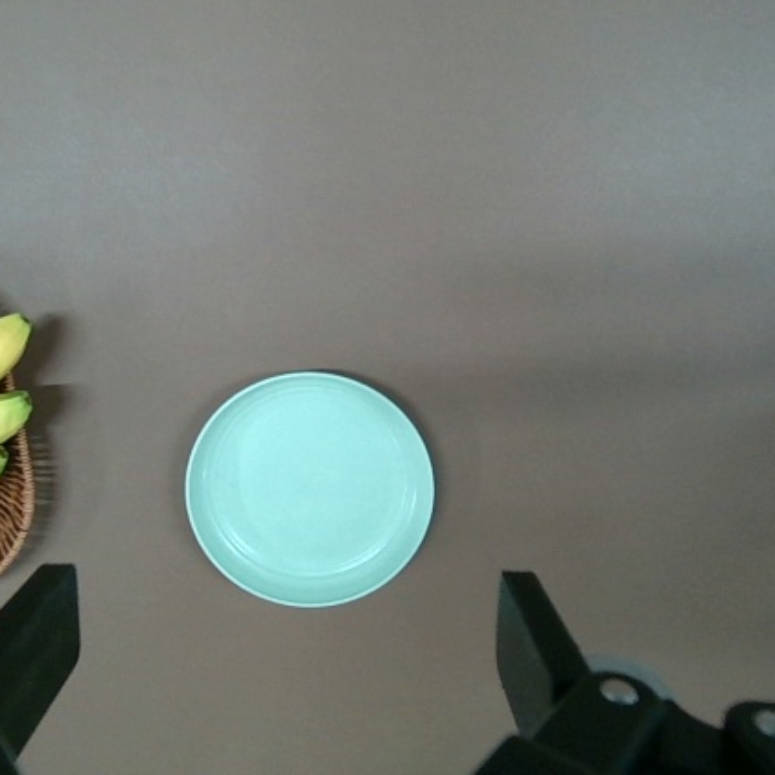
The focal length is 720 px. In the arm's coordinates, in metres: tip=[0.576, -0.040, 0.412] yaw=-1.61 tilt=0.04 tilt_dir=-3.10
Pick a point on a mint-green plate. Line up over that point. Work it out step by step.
Mint-green plate: at (312, 490)
Spot straight below the gripper: (321, 353)
Error right in the image: about -0.011 m
Error up in the image: about -0.114 m
Image right, in the arm's axes = (cos(yaw), sin(yaw)) = (cos(-1.61), sin(-1.61)) = (-0.039, -0.999)
Image up, in the arm's axes = (-sin(yaw), cos(yaw)) = (0.999, -0.039)
Move = error right * image right + error up * image up = -0.011 * (-0.039, -0.999) + (-0.114) * (0.999, -0.039) = (-0.113, 0.015) m
New position = tip + move = (0.576, -0.040) + (-0.113, 0.015) = (0.463, -0.025) m
Distance to move = sqrt((-0.113)^2 + 0.015^2) = 0.114 m
Lined up before moving (within 0.02 m)? 0.114 >= 0.02, so no
